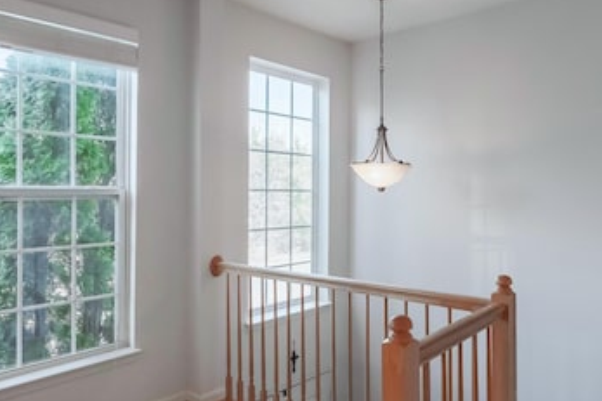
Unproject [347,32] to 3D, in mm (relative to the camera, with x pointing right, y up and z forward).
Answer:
(391, 1333, 3891)

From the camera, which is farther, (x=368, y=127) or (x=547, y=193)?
(x=368, y=127)

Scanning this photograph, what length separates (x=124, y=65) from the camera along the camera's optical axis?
293cm

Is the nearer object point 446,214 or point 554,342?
point 554,342

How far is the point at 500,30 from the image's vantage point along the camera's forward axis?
10.4 ft

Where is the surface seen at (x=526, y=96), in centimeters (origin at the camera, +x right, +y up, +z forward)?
(148, 68, 305)

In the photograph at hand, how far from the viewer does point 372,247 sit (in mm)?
4029

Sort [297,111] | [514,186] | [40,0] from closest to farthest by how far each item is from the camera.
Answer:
[40,0]
[514,186]
[297,111]

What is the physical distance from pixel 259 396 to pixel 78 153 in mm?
1774

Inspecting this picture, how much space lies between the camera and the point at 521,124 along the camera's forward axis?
3084 millimetres

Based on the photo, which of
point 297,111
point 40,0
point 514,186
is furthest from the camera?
point 297,111

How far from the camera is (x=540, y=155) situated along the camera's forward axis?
2993 mm

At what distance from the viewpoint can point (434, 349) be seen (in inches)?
57.4

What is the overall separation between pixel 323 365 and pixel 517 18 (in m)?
2.91

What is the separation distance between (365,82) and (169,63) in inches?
63.7

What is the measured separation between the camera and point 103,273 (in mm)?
2980

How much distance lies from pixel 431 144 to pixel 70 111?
2303 millimetres

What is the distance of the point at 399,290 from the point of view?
2.25 m

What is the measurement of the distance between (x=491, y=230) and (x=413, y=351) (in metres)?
2.15

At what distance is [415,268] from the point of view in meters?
3.72

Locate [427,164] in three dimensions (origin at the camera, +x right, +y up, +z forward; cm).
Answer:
(97, 28, 363)

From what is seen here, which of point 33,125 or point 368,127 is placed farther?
point 368,127

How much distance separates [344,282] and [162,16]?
1.93 metres
